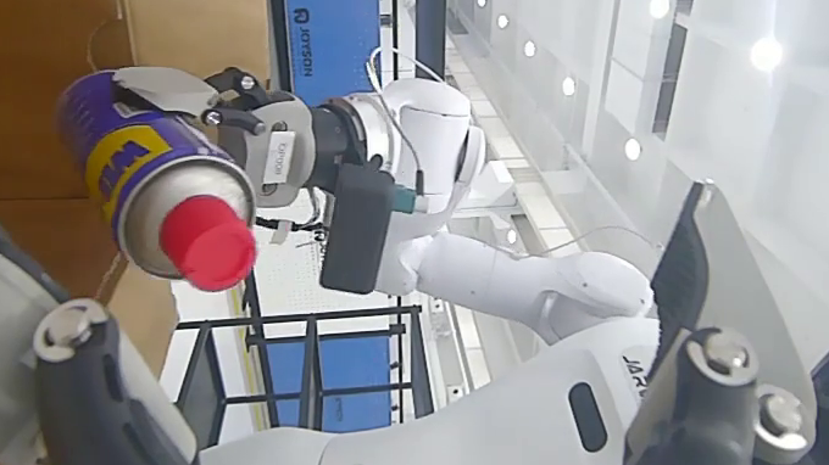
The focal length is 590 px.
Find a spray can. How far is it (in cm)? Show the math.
Pixel: (173, 200)
Edges: (111, 227), (202, 136)
Size in pixels = √((202 − 111)² + (227 − 136)²) = 129 px
Real size ≈ 5.7 cm
Depth = focal length × real size ÷ size in pixels = 590 × 5.7 ÷ 129 = 26.1 cm
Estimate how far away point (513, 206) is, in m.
6.33
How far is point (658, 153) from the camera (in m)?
5.44
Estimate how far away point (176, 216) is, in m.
0.25
